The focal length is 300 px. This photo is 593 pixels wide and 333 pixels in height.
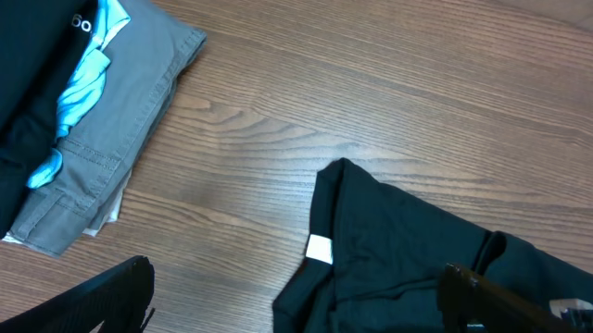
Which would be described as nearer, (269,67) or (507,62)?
(269,67)

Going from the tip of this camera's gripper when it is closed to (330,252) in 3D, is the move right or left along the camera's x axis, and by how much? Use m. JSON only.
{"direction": "right", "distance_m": 0.039}

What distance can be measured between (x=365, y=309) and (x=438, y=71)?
318mm

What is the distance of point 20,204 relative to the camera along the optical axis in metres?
0.257

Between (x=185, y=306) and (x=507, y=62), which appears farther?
(x=507, y=62)

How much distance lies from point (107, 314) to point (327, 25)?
393 mm

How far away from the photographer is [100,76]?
28.2 centimetres

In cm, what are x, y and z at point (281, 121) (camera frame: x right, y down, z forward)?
(-2.0, -5.6, 36.7)

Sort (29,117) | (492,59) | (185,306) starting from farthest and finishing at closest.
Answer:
(492,59) → (185,306) → (29,117)

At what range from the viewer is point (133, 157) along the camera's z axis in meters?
0.290

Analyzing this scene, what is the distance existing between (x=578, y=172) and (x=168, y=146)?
1.771 feet

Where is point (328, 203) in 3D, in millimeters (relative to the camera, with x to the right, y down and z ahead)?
(37, 42, 358)

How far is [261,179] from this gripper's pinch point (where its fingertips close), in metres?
0.265

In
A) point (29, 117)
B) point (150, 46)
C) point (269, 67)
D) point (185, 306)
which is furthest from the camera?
point (269, 67)

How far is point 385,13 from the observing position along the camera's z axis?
400 mm

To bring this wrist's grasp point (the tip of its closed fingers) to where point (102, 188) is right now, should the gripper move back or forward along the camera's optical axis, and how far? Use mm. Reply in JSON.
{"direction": "forward", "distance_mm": 180}

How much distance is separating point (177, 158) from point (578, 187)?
527mm

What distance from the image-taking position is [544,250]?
0.390 meters

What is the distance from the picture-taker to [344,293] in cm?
34.5

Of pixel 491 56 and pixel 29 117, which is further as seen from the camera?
pixel 491 56

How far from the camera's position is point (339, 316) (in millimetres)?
343

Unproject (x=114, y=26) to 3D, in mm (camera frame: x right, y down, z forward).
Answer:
(-177, -137, 288)

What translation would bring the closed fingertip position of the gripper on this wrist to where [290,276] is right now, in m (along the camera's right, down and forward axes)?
(-0.007, 0.092, 0.253)

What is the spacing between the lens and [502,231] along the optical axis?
0.385 metres

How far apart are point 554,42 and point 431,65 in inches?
7.75

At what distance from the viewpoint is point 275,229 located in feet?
1.153

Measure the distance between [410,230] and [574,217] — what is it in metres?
0.239
